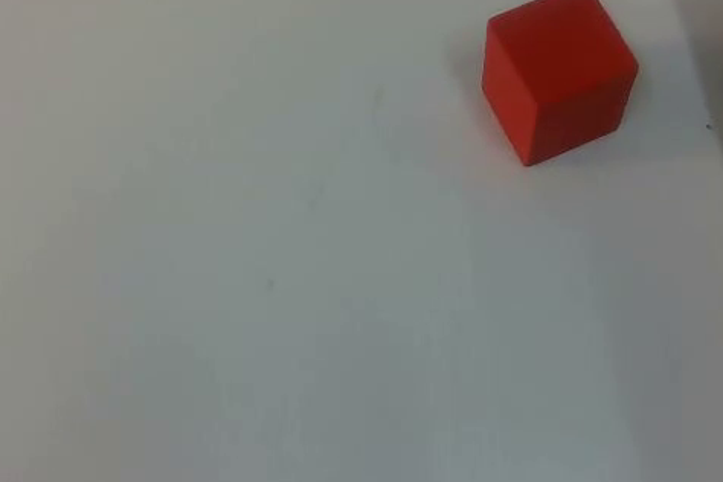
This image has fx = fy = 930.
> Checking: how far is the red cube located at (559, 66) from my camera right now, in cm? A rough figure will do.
It's roughly 39 cm from the lens.
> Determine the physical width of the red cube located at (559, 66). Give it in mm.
Something like 64 mm.
